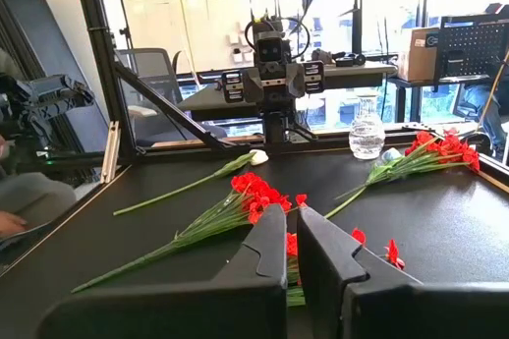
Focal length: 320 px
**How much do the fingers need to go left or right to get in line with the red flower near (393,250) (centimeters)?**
Right 11.9 cm.

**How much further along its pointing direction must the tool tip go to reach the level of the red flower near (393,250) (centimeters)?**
19.5 cm.

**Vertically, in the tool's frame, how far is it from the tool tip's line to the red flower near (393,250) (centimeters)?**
Down 15.1 cm.

